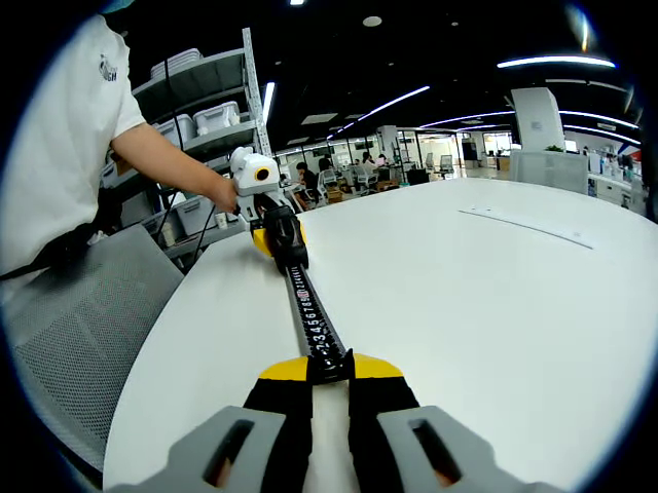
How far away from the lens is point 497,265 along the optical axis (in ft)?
0.611

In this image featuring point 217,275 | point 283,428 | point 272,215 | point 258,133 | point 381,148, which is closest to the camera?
point 283,428

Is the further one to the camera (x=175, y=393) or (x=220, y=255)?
(x=220, y=255)

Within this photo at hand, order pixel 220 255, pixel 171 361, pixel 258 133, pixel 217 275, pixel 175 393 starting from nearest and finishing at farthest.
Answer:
pixel 175 393, pixel 171 361, pixel 217 275, pixel 220 255, pixel 258 133

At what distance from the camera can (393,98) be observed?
12.949 ft

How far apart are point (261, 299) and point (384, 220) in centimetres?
29.3

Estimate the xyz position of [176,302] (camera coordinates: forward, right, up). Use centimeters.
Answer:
(27.2, -24.6, -7.6)

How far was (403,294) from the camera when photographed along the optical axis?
19.0cm

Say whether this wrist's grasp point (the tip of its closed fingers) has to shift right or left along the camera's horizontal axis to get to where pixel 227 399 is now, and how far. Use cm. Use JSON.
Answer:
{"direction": "left", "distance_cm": 7.6}

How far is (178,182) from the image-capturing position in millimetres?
320

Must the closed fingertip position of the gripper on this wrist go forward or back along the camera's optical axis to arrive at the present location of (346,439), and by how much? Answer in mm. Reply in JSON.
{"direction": "back", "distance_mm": 45}

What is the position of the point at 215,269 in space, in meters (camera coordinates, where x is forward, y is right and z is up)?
(0.378, -0.227, -0.030)

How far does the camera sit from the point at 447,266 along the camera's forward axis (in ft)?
0.701

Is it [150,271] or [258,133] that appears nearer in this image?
[150,271]

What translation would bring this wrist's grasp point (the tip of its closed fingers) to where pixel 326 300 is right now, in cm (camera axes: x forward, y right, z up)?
(8.4, -1.0, 1.7)

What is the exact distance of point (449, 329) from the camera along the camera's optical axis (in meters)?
0.135

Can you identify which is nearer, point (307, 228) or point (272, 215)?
point (272, 215)

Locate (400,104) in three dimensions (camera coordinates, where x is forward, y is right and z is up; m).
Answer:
(4.310, 1.687, 3.750)

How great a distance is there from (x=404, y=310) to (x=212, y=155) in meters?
1.655

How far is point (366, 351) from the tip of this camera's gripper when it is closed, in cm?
2.3

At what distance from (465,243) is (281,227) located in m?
0.244

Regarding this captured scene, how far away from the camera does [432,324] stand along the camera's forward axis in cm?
14.5

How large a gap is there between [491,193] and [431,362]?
2.005 feet

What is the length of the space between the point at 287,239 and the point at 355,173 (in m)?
5.291

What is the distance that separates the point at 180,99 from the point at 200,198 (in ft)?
2.915

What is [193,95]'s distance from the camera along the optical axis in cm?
105.9

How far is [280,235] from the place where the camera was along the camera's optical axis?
272 millimetres
